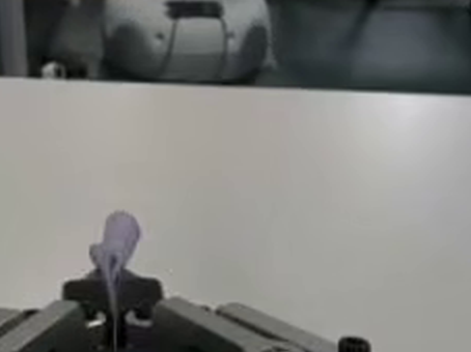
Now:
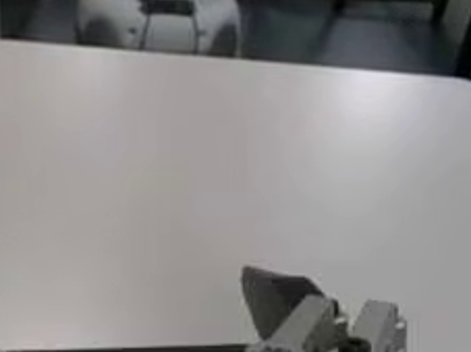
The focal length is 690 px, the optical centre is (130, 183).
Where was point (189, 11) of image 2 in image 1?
[217, 13]
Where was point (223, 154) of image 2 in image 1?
[241, 200]
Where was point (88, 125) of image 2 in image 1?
[97, 173]
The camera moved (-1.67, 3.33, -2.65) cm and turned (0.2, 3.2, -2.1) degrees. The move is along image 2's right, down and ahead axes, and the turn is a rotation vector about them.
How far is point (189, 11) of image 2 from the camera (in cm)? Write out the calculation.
In image 1: (217, 13)
Lens distortion: small
Without the rotation = (217, 13) rotated by (-0.2, -3.2, 2.1) degrees = (184, 19)
Disparity in y = 19 - 11 = 8 px, too small to triangulate
Depth by eye ≈ 222.1 cm
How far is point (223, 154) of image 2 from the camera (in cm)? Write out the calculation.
In image 1: (241, 200)
Lens distortion: small
Without the rotation = (241, 200) rotated by (-0.2, -3.2, 2.1) degrees = (201, 206)
Disparity in y = 206 - 154 = 52 px
Pixels from centre = 206 - 183 = 23 px
Depth = (focal length · move down - pixels from centre · move ahead) / disparity = (690 · 3.33 - 23 · (-2.65)) / 52 = (2297.7 - (-60.95)) / 52 = 2358.65 / 52 = 45.4 cm
